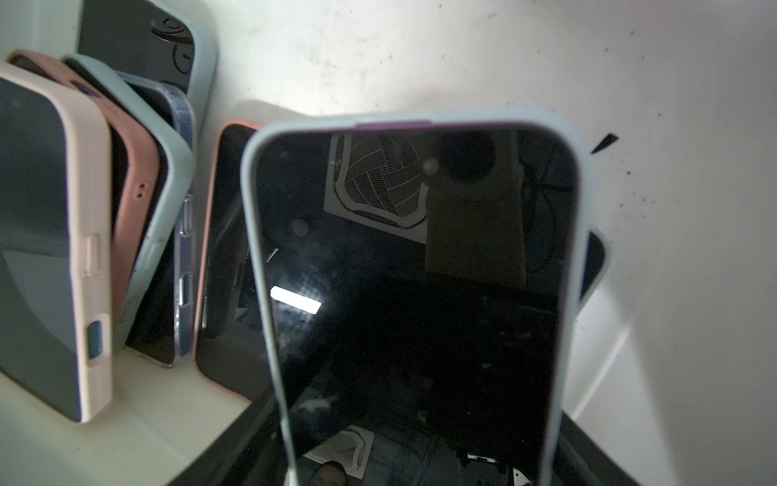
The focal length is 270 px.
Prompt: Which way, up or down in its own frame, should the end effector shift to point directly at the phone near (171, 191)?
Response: up

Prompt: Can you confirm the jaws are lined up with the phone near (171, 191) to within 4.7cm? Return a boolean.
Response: False

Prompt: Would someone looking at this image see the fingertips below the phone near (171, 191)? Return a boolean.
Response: True

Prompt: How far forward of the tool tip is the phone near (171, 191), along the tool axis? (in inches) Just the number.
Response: 2.3

